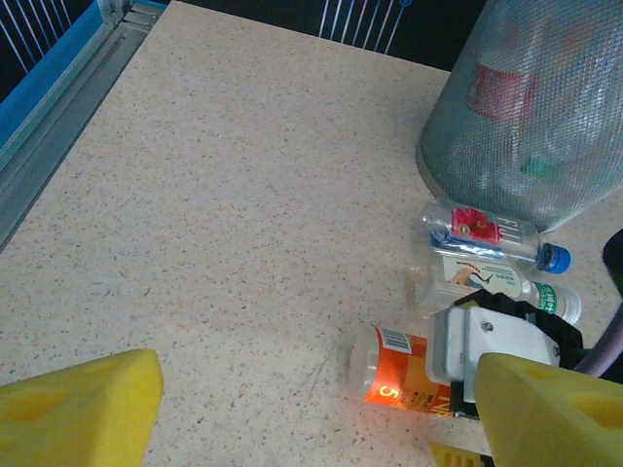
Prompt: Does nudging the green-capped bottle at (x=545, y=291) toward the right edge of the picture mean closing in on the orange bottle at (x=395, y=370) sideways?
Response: no

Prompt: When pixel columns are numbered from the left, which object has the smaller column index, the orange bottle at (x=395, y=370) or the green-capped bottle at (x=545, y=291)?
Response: the orange bottle

